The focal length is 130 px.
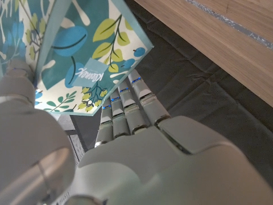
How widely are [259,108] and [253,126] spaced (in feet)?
0.19

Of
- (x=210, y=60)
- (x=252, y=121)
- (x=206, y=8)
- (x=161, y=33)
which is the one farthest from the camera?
(x=161, y=33)

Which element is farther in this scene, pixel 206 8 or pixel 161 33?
pixel 161 33

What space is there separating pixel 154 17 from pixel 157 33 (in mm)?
90

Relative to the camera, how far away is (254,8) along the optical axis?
9.97 inches

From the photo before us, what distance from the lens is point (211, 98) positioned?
21.93 inches

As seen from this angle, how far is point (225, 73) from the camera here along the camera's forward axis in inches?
21.65

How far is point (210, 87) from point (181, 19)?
0.869 feet

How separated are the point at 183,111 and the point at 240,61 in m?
0.24

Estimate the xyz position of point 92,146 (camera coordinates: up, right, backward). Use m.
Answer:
(-0.263, -0.285, -0.784)

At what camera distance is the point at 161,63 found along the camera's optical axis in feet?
2.16

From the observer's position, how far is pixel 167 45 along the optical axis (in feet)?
2.15

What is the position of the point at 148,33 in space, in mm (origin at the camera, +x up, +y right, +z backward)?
(335, 58, -706)

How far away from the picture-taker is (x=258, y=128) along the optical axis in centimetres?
49.5

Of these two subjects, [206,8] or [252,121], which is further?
[252,121]

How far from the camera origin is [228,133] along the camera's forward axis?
52.2 cm

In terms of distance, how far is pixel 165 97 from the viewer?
63.0 cm
